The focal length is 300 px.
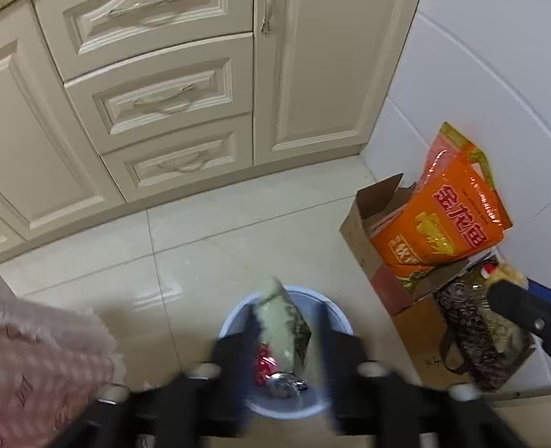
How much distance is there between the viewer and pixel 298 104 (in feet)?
2.515

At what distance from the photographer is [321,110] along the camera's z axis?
2.667 ft

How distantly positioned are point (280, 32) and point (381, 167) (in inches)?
23.42

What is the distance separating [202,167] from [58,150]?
1.366ft

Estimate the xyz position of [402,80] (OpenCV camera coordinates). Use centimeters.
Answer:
(35.3, -41.0, 73.1)

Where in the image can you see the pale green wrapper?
(285, 326)

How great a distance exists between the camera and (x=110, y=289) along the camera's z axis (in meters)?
0.796

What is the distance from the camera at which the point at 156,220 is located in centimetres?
91.7

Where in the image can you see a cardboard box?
(368, 233)

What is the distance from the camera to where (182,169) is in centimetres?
82.7

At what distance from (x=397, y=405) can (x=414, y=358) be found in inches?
31.81

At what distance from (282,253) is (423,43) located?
2.334ft

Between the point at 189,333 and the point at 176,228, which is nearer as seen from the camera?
the point at 189,333

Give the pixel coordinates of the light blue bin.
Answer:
[334,309]

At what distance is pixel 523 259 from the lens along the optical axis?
50.5 centimetres

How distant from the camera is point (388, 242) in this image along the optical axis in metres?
0.748

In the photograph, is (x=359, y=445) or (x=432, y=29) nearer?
(x=432, y=29)

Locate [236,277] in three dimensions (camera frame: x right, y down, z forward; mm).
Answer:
(-112, 151, 843)

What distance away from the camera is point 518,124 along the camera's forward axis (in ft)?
1.421

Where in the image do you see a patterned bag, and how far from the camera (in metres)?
(473, 331), 0.495 metres

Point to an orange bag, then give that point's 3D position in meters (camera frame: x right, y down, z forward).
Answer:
(449, 218), at (0.406, -0.016, 0.624)

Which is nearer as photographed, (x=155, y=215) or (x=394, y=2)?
(x=394, y=2)
